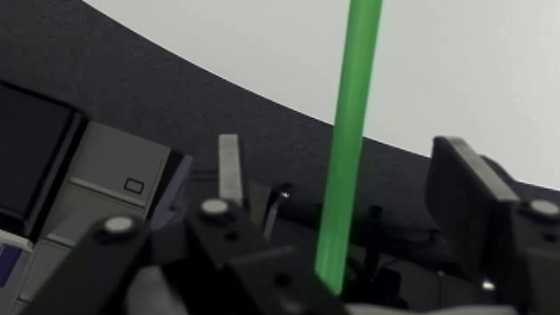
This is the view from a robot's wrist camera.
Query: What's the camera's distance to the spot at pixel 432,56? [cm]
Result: 45.6 centimeters
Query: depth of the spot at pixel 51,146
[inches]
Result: 116.6 inches
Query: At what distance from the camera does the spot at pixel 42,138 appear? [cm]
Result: 296.8 centimeters
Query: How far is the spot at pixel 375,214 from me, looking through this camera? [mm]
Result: 3280 millimeters
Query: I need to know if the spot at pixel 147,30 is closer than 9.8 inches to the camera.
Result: No
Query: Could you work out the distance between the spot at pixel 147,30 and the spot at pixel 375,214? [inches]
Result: 111.9 inches
